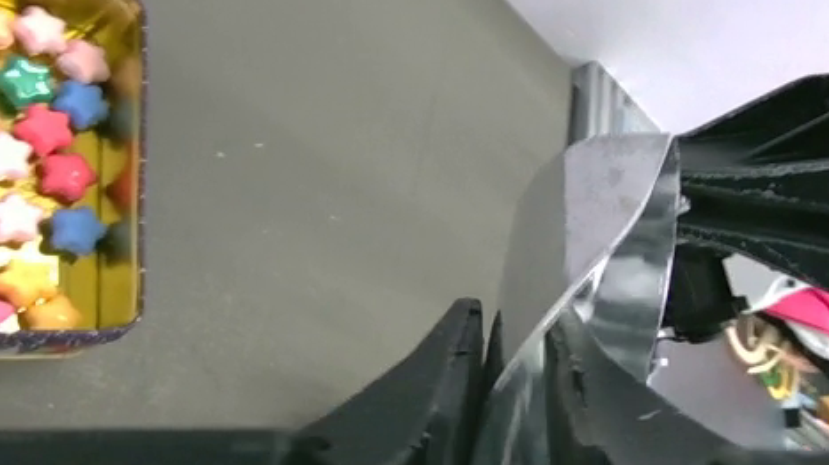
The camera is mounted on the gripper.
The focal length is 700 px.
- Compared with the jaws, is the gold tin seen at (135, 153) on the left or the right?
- Pretty sure it's left.
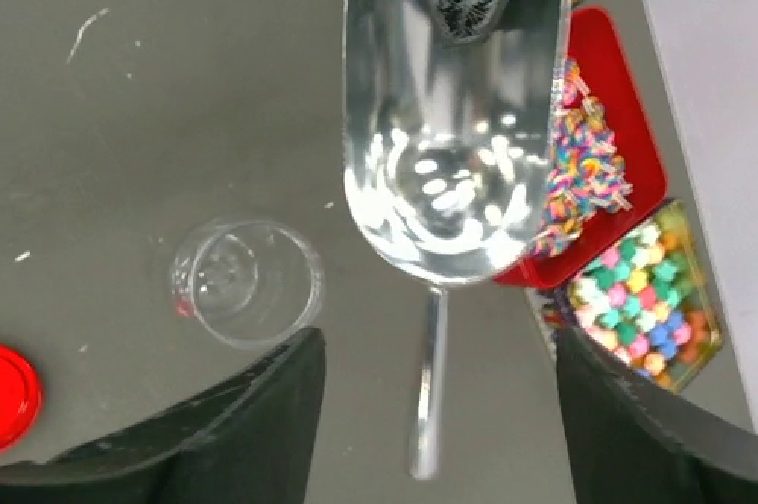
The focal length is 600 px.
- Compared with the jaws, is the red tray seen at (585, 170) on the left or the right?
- Pretty sure it's right.
